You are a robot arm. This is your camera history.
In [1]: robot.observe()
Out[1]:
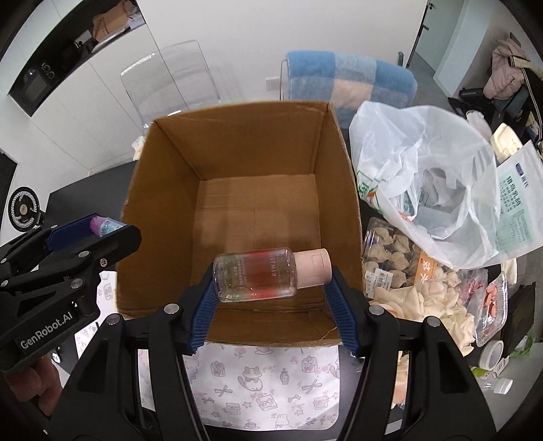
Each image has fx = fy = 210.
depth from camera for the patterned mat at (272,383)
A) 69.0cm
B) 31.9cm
B
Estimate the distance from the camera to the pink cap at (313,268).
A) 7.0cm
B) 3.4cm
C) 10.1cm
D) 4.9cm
C
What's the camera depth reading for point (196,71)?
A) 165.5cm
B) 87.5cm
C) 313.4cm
B
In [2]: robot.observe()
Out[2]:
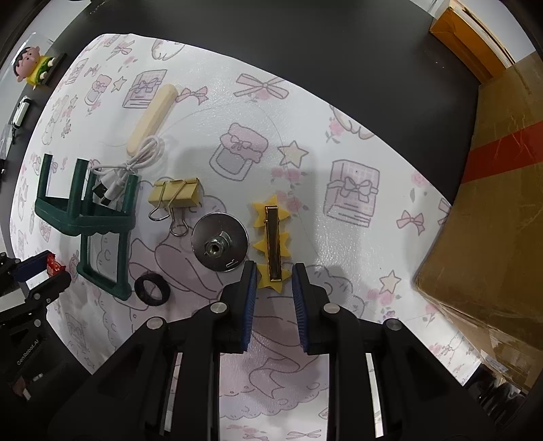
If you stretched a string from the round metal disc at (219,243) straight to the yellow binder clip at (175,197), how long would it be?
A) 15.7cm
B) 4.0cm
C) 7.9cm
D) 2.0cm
B
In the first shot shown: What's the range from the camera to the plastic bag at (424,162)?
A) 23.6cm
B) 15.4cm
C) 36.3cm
C
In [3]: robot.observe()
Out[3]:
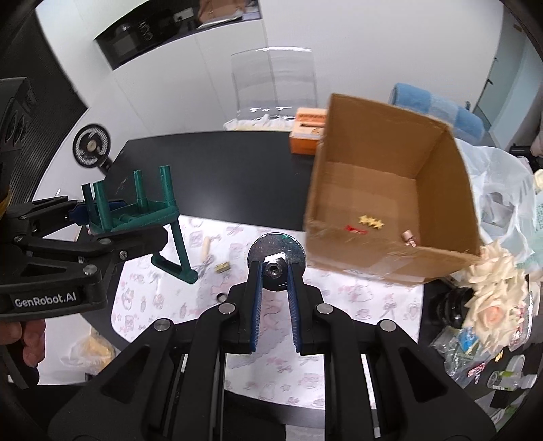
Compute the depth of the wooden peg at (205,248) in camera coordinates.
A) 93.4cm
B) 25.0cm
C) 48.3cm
C
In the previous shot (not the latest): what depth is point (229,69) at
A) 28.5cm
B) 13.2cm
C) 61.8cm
B
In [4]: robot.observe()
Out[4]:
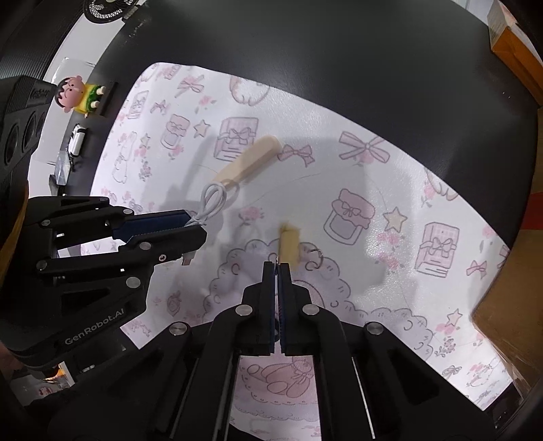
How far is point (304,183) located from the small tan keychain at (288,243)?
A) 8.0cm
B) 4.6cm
B
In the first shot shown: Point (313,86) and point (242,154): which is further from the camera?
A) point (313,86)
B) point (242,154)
A
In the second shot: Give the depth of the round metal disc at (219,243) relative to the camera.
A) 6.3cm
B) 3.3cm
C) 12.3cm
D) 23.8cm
C
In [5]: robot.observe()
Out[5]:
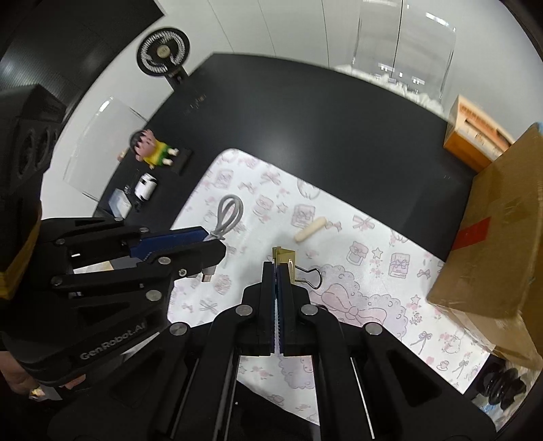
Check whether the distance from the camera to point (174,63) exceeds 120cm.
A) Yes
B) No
B
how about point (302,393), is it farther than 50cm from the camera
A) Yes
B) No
B
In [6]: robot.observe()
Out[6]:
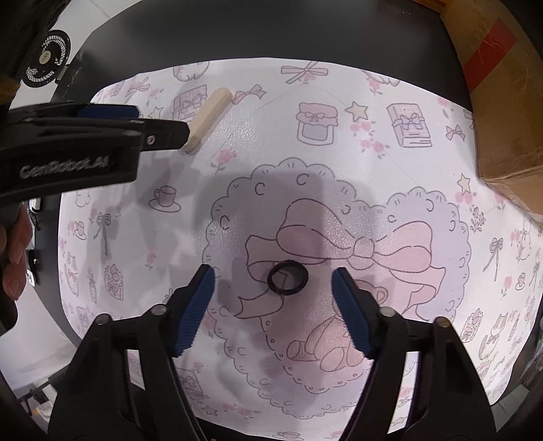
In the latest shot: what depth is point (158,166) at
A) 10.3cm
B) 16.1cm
B
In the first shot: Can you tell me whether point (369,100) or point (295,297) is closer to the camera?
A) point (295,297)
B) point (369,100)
A
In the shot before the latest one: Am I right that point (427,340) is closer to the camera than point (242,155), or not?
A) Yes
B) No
A
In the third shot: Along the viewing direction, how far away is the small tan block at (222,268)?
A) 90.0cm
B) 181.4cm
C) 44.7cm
C
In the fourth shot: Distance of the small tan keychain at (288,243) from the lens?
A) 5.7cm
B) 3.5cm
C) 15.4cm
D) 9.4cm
C
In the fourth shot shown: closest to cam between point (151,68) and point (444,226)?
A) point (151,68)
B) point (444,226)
B
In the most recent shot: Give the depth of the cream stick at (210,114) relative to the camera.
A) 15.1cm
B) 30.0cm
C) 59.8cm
A
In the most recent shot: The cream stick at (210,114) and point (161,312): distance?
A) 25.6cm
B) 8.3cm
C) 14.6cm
C
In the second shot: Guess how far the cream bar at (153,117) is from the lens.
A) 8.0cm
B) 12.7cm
B
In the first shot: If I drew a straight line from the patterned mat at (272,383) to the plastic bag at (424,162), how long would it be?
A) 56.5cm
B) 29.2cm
A
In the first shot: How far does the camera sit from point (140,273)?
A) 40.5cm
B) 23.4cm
B
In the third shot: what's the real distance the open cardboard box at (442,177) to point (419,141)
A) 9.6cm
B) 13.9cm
A
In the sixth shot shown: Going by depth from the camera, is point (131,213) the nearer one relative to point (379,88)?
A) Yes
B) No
B
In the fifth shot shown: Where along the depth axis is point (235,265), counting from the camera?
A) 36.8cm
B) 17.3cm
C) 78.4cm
A
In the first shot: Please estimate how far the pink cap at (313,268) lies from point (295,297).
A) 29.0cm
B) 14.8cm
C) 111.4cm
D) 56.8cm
A
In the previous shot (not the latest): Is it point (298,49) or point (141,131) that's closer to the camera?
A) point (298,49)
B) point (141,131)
B
